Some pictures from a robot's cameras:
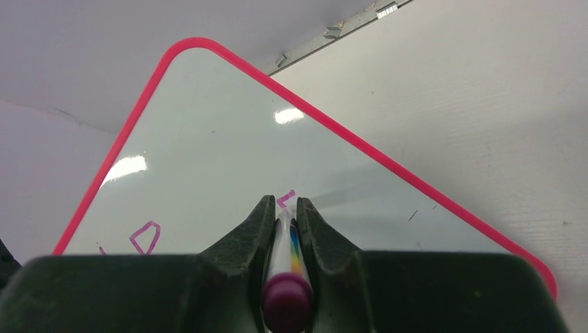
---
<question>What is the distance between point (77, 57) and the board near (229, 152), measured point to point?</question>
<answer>Somewhere around 18.8 in.</answer>
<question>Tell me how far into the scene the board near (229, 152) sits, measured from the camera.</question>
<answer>Looks like 7.0 in.</answer>
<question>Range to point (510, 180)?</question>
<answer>Close to 8.7 in.</answer>
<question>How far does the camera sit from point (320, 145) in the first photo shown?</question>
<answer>Its depth is about 6.6 in.</answer>
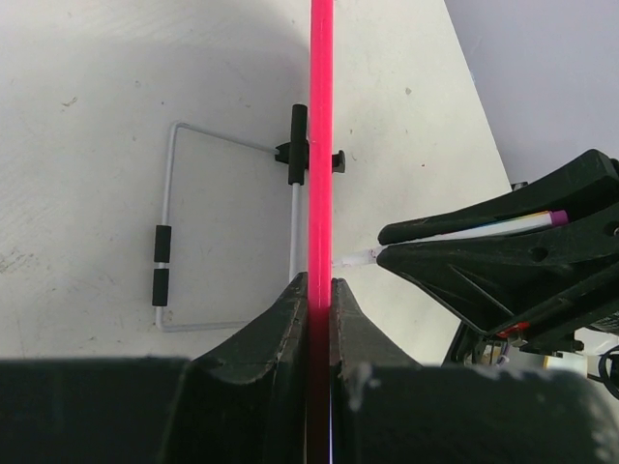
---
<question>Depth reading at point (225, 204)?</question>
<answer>Approximately 13.6 in.</answer>
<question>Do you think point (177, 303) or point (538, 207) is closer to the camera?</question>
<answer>point (538, 207)</answer>
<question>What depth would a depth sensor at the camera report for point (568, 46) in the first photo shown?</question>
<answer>8.5 in from the camera.</answer>
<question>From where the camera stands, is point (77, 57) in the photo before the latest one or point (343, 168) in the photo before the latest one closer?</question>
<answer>point (343, 168) in the photo before the latest one</answer>
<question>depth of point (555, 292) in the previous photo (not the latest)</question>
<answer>Looks like 7.4 in.</answer>
